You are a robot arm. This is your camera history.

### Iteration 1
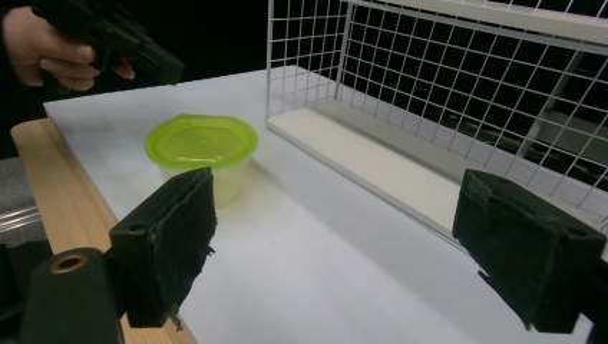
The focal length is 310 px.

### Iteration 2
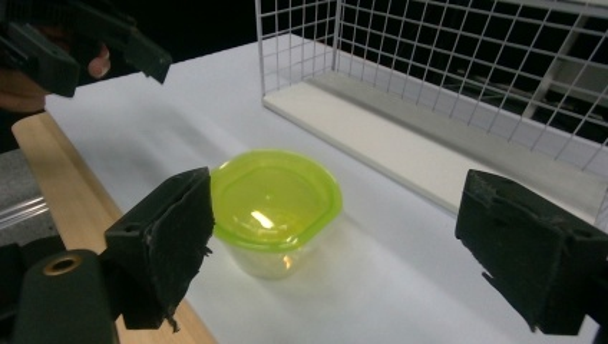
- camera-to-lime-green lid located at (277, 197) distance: 25.0 centimetres.
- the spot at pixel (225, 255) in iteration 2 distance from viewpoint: 26.3 centimetres.
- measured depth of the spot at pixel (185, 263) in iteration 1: 7.5 centimetres.

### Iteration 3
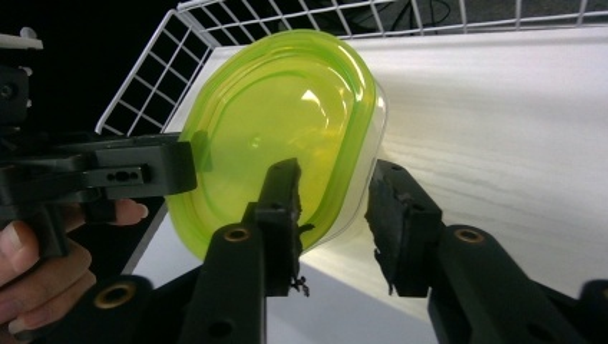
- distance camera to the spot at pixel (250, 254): 6.8 centimetres.
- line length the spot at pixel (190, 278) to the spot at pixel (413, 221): 5.4 centimetres.
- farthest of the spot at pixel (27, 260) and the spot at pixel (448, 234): The spot at pixel (27, 260).
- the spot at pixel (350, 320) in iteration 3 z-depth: 33.4 centimetres.
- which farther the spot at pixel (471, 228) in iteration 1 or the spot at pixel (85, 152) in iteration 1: The spot at pixel (85, 152) in iteration 1.
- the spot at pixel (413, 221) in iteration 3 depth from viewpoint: 7.6 centimetres.
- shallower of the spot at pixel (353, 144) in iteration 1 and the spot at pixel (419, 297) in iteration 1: The spot at pixel (419, 297) in iteration 1.
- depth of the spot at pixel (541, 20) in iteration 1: 28.1 centimetres.
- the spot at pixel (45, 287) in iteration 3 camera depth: 16.8 centimetres.
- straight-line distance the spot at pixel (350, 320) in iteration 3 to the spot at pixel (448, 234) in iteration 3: 29.8 centimetres.
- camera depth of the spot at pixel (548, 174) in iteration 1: 43.3 centimetres.
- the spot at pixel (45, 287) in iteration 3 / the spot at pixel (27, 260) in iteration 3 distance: 2.6 centimetres.
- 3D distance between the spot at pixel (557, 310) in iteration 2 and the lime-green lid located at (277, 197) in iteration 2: 20.0 centimetres.
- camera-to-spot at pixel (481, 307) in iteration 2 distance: 23.5 centimetres.
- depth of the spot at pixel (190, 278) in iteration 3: 7.0 centimetres.
